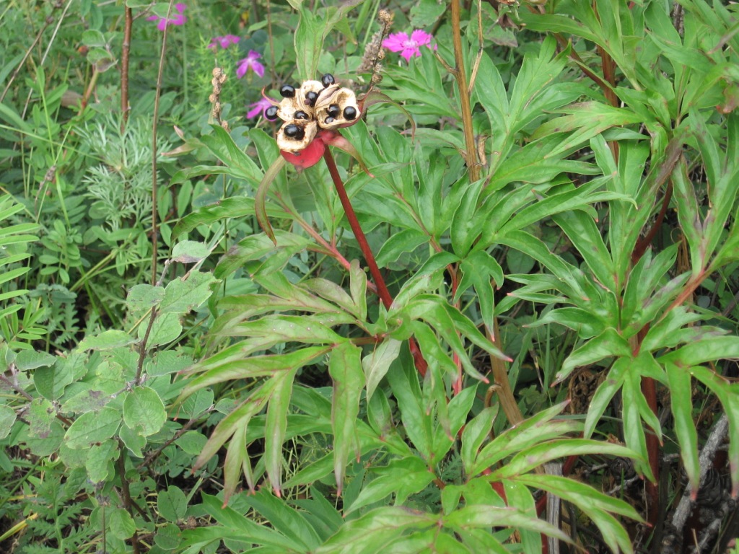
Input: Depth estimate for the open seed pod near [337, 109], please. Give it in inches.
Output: 25.8
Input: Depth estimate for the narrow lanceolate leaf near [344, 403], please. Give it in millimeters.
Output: 639
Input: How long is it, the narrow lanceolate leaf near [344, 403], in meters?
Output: 0.084
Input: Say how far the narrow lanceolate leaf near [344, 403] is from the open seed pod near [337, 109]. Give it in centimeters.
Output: 16.7
